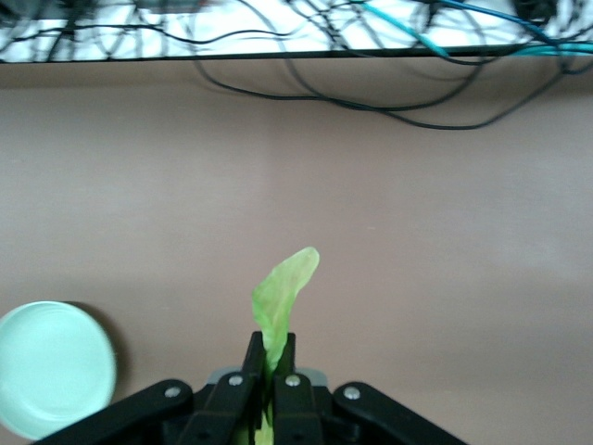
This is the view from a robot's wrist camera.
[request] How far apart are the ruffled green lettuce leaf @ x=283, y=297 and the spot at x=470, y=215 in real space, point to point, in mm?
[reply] 419 millimeters.
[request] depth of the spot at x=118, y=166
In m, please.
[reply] 0.534 meters.
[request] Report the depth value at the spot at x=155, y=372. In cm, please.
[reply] 52.3 centimeters.
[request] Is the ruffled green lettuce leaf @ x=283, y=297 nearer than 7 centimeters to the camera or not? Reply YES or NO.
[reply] NO.
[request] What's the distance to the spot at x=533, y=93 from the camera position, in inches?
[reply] 19.1 inches.
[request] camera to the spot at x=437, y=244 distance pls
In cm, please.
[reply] 49.1 centimeters.
